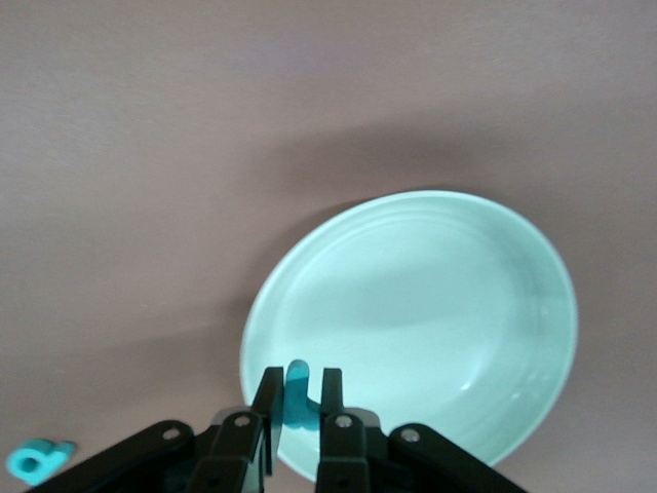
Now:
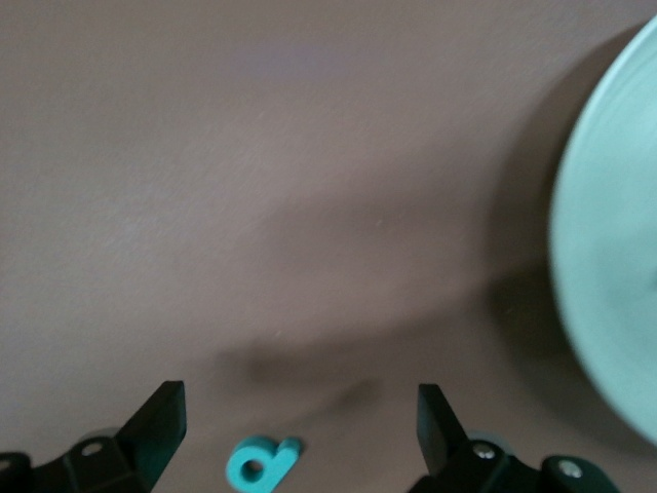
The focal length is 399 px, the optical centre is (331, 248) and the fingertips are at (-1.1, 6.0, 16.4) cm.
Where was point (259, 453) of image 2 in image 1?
[36, 454]
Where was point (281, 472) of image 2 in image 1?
[52, 467]
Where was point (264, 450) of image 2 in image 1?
[40, 452]
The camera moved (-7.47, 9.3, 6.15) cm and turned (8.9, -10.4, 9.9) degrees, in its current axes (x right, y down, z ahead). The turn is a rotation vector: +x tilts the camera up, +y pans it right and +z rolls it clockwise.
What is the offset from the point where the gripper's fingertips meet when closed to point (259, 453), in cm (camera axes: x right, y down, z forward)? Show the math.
Same point in image 1: (36, 454)
Lens distortion: small
Corrected for the turn = (36, 454) rotated by (-8.9, 10.4, -9.9) degrees = (155, 556)
Shift in x = 155 - 259 = -104 px
Pixels from centre = 155 - 331 = -176 px
Depth = (focal length * move right - pixels from centre * move ahead) / shift = (399 * (-7.47) - (-176) * 6.15) / (-104) = (-2980.53 - (-1082.4)) / (-104) = -1898.13 / (-104) = 18.3 cm
Right of the camera = (x - centre x) * depth / focal length = (259 - 331) * 18.3 / 399 = -3.3 cm
Down from the camera = (y - centre y) * depth / focal length = (453 - 248) * 18.3 / 399 = 9.4 cm
From the fingertips = (right, down, depth) - fingertips = (-3.3, 9.4, 18.3) - (-1.1, 6.0, 16.4) = (-2.2, 3.4, 1.9) cm
If I closed now, would that point be between the fingertips? no
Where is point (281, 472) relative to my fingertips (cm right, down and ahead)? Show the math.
Same point in image 1: (52, 467)
Lens distortion: small
Corrected for the turn = (52, 467) rotated by (-8.9, 10.4, -9.9) degrees = (171, 569)
Shift in x = 171 - 281 = -110 px
Pixels from centre = 171 - 331 = -160 px
Depth = (focal length * move right - pixels from centre * move ahead) / shift = (399 * (-7.47) - (-160) * 6.15) / (-110) = (-2980.53 - (-984)) / (-110) = -1996.53 / (-110) = 18.2 cm
Right of the camera ≈ -2.3 cm
Down from the camera ≈ 10.4 cm
From the fingertips = (right, down, depth) - fingertips = (-2.3, 10.4, 18.2) - (-1.1, 6.0, 16.4) = (-1.2, 4.4, 1.8) cm
If I closed now, would that point be between the fingertips? no
